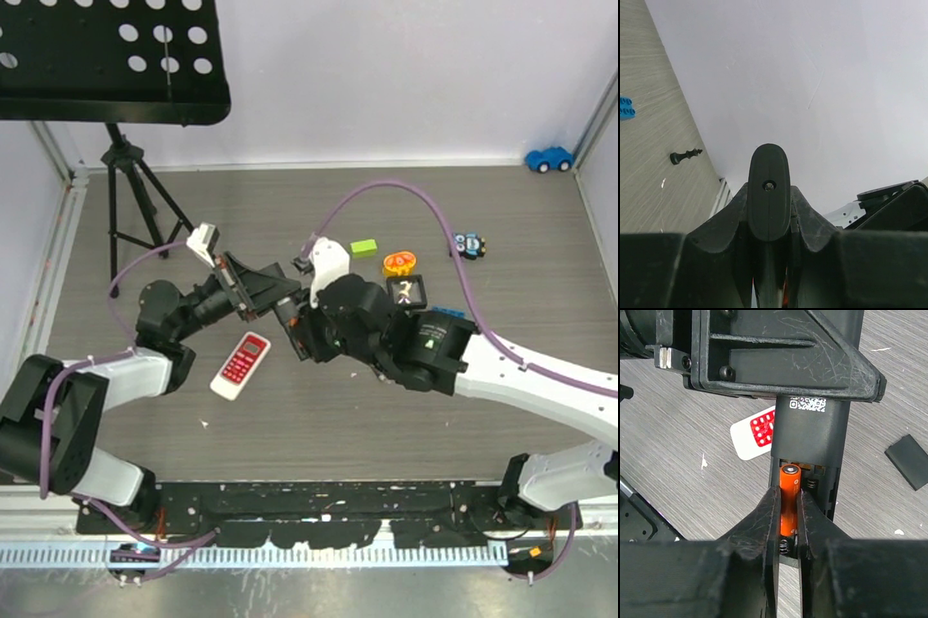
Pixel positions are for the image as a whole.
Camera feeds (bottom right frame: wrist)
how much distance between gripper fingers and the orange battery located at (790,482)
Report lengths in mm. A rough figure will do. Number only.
20
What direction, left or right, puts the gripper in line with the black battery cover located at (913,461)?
right
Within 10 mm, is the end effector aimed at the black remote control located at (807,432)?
no
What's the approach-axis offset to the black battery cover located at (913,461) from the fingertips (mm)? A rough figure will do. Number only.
137
